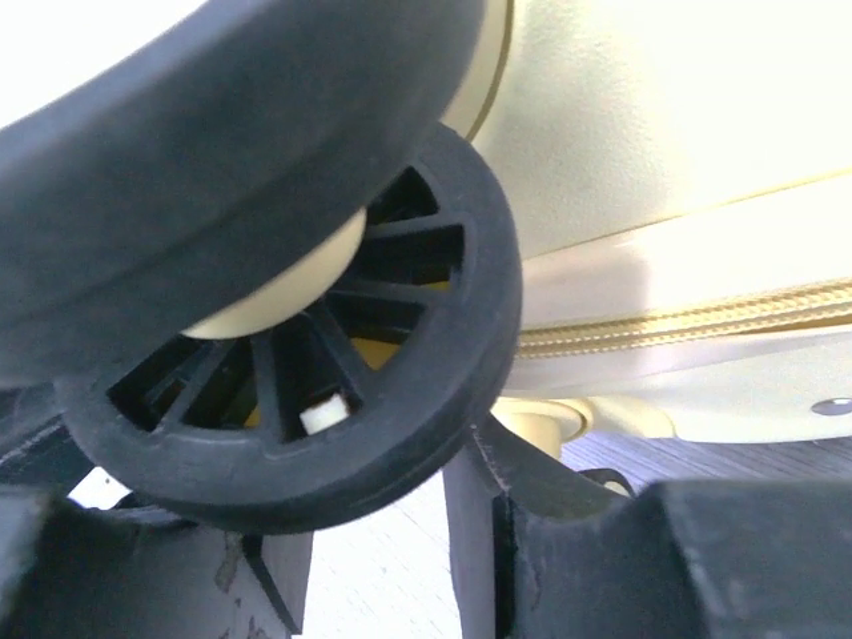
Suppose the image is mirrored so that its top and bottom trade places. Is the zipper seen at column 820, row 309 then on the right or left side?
right
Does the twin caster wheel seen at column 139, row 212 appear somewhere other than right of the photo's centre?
yes
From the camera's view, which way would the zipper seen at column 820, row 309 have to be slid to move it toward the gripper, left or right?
left
